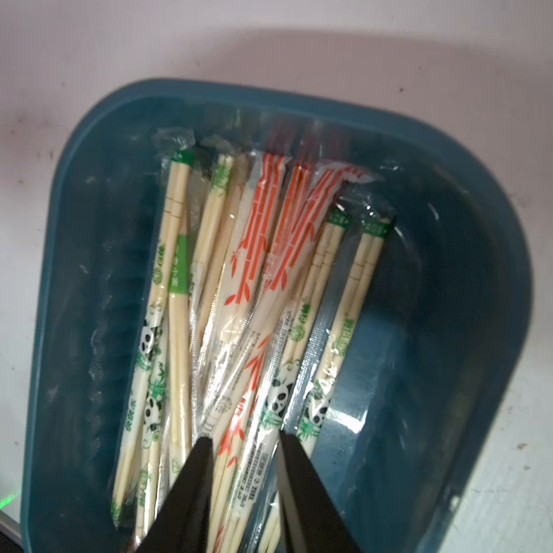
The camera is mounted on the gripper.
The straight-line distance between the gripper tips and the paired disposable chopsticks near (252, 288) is 75 millimeters.
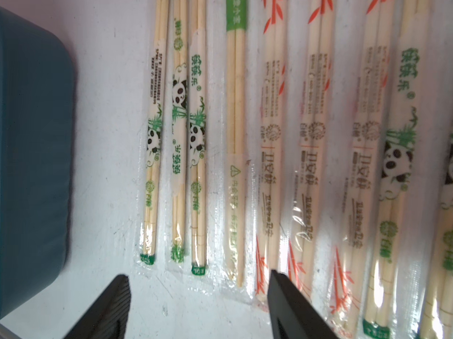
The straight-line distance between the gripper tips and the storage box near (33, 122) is 161 millimeters.
